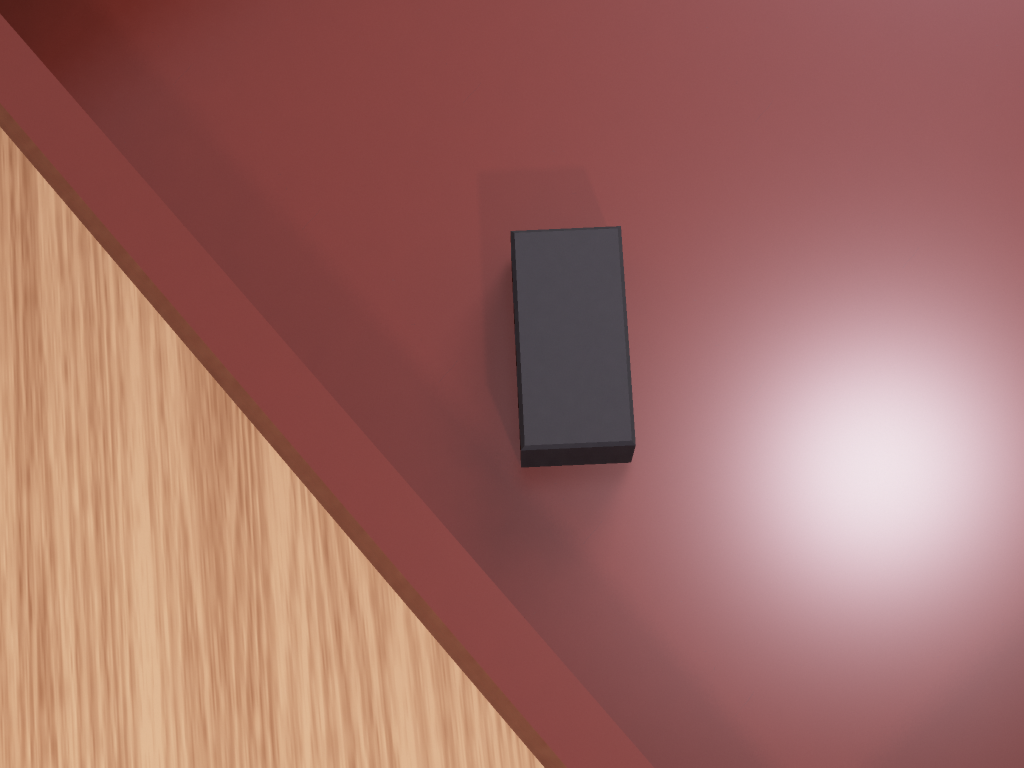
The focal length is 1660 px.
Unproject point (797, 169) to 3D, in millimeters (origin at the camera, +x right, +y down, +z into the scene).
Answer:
(75, -57, 436)

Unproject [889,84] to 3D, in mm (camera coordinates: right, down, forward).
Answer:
(101, -80, 443)

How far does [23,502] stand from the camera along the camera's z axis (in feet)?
1.364

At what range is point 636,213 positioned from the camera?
433 mm

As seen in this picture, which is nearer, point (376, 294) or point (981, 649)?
point (981, 649)

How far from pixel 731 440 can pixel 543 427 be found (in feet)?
0.169

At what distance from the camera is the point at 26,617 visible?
0.408 meters

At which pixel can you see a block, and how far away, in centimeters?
[572, 347], 40.2 centimeters

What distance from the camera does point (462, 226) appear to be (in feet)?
1.418

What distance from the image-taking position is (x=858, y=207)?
0.433 meters

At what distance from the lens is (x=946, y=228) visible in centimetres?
43.1

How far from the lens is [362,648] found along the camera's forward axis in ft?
1.329

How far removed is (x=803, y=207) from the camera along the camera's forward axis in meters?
0.433

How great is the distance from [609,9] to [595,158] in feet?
0.145

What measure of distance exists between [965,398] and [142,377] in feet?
0.688

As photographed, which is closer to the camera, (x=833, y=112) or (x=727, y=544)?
(x=727, y=544)

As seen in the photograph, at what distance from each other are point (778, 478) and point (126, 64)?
0.205 m
